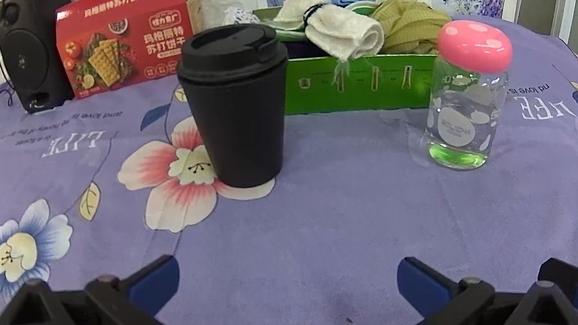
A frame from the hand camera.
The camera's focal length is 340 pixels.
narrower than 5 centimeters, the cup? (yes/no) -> No.
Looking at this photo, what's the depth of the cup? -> 23.5 centimeters.
